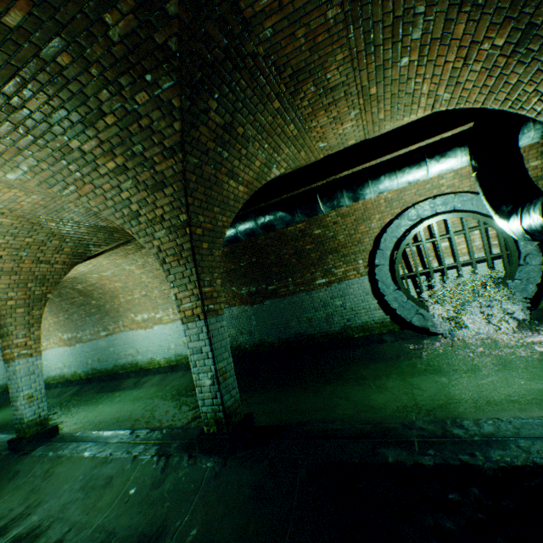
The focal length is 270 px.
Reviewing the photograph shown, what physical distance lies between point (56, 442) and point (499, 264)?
10623 mm

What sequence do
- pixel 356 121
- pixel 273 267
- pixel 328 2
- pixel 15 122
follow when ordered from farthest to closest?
pixel 273 267 > pixel 356 121 > pixel 15 122 > pixel 328 2

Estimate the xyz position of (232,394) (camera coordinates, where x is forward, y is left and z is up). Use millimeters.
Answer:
(3988, 567, -1813)

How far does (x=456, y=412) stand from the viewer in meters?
3.91

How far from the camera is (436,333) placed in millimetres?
6984

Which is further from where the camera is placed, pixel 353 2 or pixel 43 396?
pixel 43 396

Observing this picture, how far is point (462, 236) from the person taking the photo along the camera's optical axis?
680 centimetres

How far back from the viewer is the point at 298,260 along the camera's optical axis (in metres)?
8.39

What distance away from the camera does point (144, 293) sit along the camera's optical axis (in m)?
10.7

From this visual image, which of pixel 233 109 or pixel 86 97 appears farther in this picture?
pixel 233 109

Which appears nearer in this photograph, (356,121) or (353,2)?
(353,2)

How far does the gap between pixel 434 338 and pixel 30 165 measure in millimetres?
8488

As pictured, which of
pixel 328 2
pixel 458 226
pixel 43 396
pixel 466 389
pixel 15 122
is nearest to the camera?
pixel 328 2

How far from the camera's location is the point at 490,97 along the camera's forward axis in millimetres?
3182

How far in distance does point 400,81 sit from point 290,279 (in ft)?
19.2

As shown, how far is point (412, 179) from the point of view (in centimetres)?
508

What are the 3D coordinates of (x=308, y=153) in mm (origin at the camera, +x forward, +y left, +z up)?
(5043, -686, 2198)

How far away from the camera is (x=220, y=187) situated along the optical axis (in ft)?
13.1

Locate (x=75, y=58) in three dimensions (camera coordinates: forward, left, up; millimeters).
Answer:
(2402, 1738, 1881)

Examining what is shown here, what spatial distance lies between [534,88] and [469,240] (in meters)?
4.30

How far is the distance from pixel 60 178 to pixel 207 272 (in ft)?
7.32

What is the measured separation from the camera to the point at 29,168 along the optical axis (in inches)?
135

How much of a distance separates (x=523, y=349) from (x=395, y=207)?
4.08 metres
